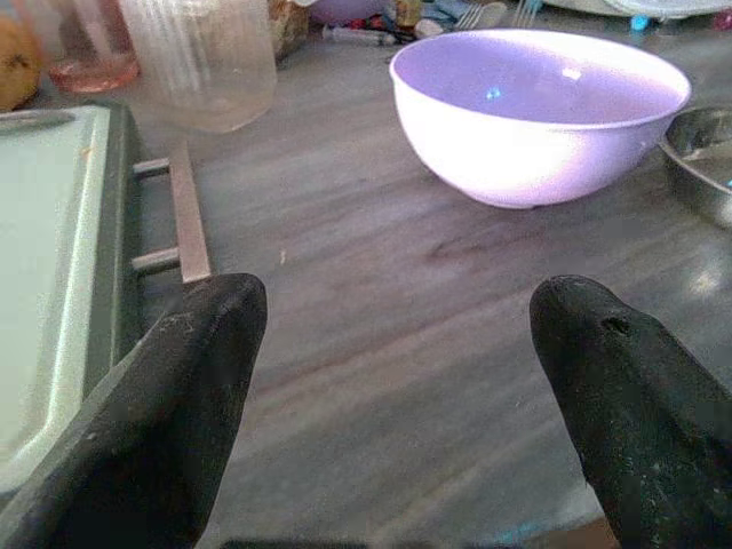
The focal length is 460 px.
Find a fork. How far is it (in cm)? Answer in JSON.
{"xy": [524, 16], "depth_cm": 54.1}
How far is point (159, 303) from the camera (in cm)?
19.2
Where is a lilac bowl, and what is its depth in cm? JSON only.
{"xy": [550, 140], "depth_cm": 18.2}
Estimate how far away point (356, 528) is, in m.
0.13
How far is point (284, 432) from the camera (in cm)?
15.1
